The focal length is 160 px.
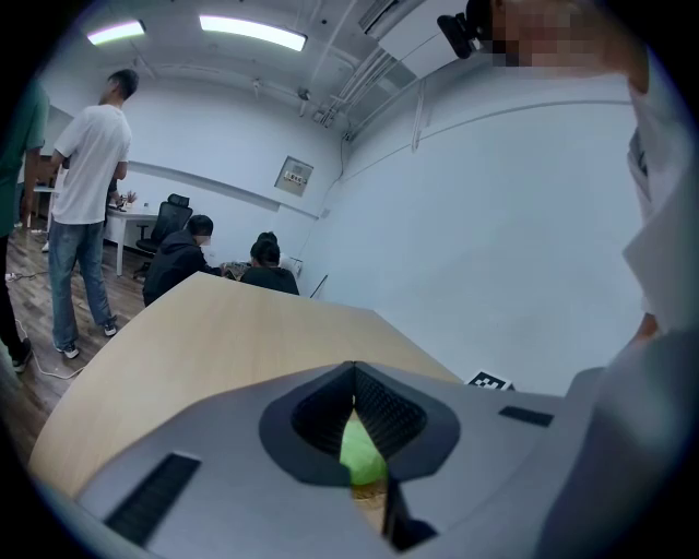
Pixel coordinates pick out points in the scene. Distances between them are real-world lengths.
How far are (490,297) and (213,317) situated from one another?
36.54 inches

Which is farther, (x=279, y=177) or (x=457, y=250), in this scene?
(x=279, y=177)

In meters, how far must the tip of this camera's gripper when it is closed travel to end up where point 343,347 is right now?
0.424

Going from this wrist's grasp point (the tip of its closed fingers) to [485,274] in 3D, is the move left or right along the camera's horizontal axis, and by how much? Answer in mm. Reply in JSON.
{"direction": "right", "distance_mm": 538}

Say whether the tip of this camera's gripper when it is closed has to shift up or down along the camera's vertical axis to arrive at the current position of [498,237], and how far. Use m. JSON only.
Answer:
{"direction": "up", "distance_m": 0.228}

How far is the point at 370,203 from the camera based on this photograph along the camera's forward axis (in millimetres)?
1504

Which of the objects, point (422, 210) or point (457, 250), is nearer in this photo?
point (457, 250)

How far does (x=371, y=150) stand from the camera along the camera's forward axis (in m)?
1.845

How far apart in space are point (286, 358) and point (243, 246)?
2.749 metres

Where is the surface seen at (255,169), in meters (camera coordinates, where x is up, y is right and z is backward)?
(1.788, -1.511, -2.150)

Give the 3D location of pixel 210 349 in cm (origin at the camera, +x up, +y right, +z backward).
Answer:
(-14.8, -29.5, -27.4)

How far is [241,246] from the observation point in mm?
2442

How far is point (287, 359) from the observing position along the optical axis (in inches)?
14.06

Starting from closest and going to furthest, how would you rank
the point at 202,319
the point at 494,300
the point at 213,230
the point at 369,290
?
1. the point at 202,319
2. the point at 494,300
3. the point at 369,290
4. the point at 213,230

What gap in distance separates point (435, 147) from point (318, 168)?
2.254 meters

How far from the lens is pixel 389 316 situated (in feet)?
3.139

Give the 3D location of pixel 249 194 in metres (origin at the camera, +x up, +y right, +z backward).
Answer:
(1.402, -1.620, -2.277)

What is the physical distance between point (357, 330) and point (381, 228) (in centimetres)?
86.6

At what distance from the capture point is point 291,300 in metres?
0.733

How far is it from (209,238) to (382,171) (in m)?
1.693

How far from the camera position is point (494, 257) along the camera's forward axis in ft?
1.735

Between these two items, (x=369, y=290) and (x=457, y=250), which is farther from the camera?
(x=369, y=290)

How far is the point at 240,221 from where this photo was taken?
233.4 cm

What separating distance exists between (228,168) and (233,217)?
810 mm

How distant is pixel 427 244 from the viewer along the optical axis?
84.4 centimetres

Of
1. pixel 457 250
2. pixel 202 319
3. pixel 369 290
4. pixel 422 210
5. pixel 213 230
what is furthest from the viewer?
pixel 213 230

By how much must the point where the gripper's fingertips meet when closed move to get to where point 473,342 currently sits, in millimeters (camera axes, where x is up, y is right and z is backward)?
(-185, 472, -417)
